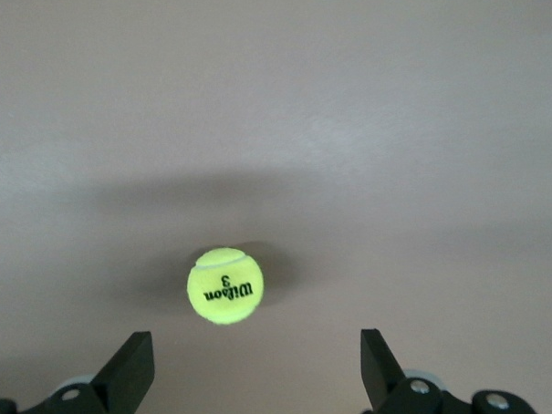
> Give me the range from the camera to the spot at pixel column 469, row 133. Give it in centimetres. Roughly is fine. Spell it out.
Thirty-four centimetres.
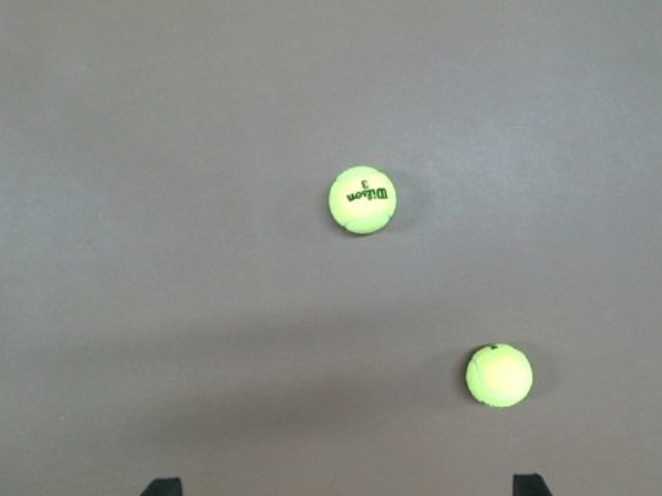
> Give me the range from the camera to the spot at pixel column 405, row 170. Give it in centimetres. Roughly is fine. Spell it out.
Sixty-one centimetres.
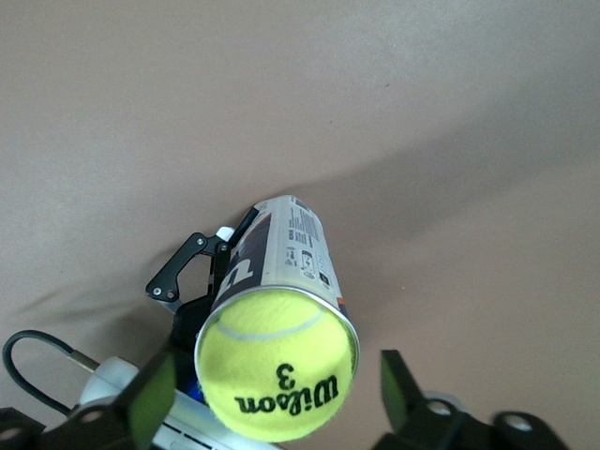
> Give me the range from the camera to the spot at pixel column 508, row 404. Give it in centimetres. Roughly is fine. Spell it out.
Forty-three centimetres.
